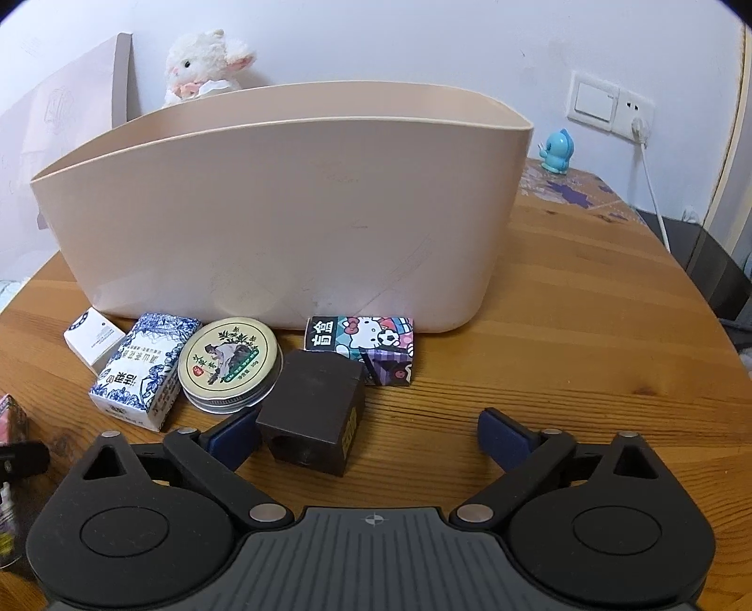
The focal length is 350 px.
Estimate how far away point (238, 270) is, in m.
0.152
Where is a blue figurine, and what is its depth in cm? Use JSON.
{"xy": [557, 153], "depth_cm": 42.2}
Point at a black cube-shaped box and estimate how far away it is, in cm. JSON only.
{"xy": [309, 419], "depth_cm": 12.3}
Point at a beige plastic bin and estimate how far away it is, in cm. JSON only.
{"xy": [283, 204], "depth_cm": 12.6}
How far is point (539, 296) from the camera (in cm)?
22.6
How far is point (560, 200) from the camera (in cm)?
36.2
